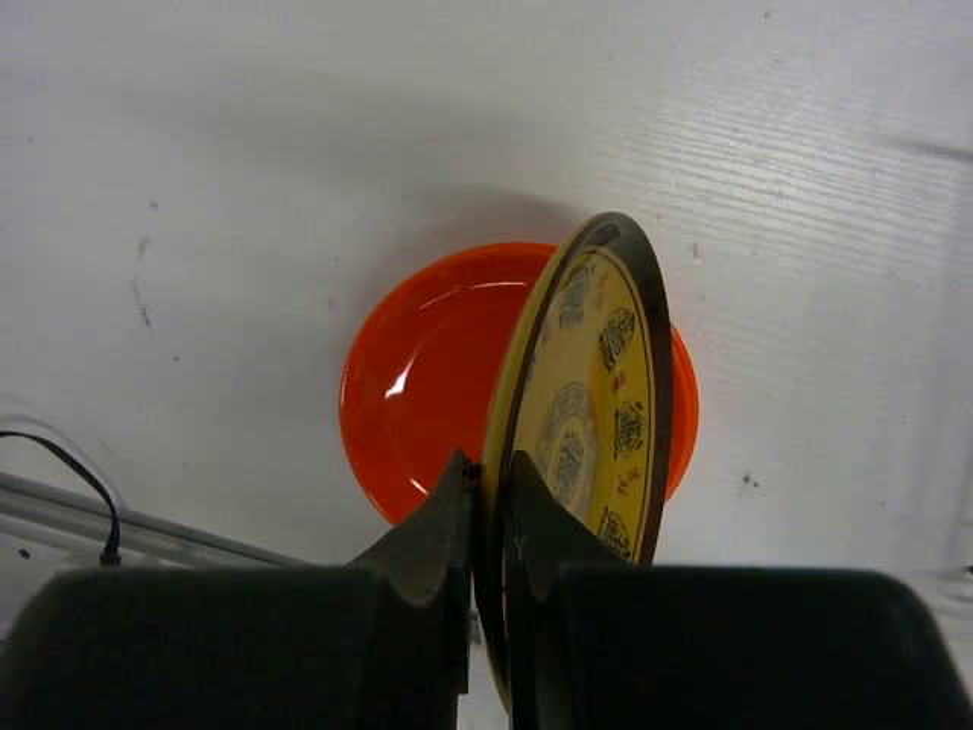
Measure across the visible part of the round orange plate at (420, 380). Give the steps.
True size ≈ 12.1 cm
Opposite edges: (376, 507), (471, 250)
Size in pixels = sqrt((471 - 376)^2 + (507 - 250)^2) = 274 px
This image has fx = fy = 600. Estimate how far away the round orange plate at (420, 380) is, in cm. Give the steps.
Distance from the camera = focal length * true size / size in pixels = 600 * 12.1 / 274 = 26.5 cm
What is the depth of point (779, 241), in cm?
23.7
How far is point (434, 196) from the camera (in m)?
0.248
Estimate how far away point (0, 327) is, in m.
0.296
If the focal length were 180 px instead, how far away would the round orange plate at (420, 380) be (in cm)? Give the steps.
Distance from the camera = focal length * true size / size in pixels = 180 * 12.1 / 274 = 7.9 cm
